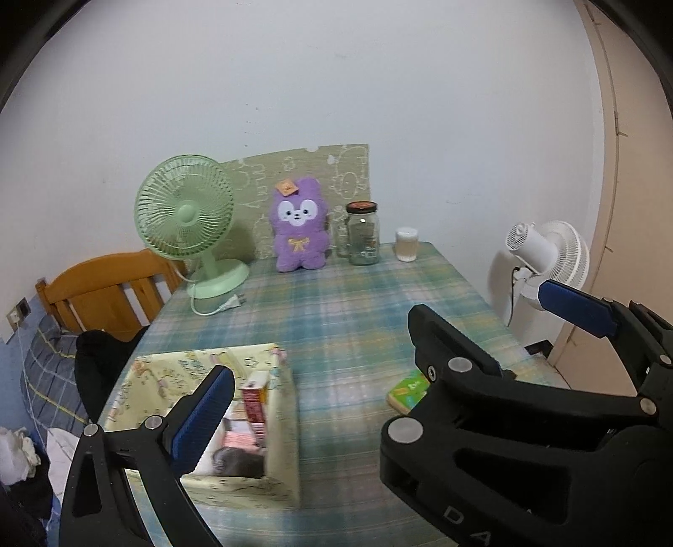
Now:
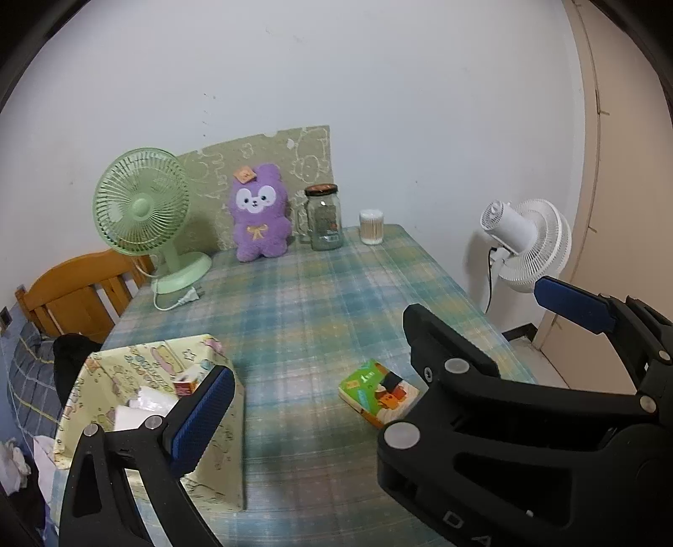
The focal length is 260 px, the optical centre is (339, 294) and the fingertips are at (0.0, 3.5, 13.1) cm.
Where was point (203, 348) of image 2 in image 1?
[268, 356]
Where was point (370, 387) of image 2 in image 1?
[417, 394]
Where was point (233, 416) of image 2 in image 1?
[288, 420]
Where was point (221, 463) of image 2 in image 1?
[290, 463]
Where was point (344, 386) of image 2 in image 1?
[394, 392]
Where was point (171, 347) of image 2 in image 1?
[234, 354]
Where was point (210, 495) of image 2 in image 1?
[283, 493]
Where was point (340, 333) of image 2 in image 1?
[384, 345]
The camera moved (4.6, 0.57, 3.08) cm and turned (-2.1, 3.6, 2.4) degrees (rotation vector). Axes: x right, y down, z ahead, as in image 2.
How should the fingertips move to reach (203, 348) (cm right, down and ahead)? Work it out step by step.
Same point in image 1: (268, 356)
Lens distortion: too large to triangulate
Depth ≈ 21.7 cm
Right of the camera ≈ -12.8 cm
Down from the camera ≈ 5.1 cm
Offset = (right, down, depth) - fingertips = (-12.8, 5.1, 21.7) - (0.0, 3.5, 13.1) = (-12.8, 1.6, 8.6) cm
Between the fingers? no
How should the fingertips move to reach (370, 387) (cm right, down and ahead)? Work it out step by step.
Same point in image 1: (417, 394)
Lens distortion: too large to triangulate
Depth ≈ 25.6 cm
Right of the camera ≈ 3.2 cm
Down from the camera ≈ 9.7 cm
Offset = (right, down, depth) - fingertips = (3.2, 9.7, 25.6) - (0.0, 3.5, 13.1) = (3.2, 6.2, 12.5) cm
Between the fingers? no
